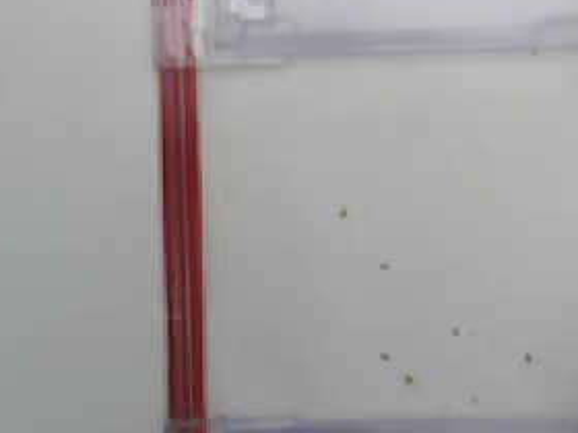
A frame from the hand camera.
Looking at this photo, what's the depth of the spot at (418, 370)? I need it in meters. About 0.29 meters
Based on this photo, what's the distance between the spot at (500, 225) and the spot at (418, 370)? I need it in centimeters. About 5 centimeters
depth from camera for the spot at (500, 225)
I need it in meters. About 0.28 meters
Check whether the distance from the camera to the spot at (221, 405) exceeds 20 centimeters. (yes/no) Yes
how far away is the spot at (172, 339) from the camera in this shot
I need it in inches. About 11 inches
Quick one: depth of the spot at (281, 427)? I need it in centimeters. About 29 centimeters
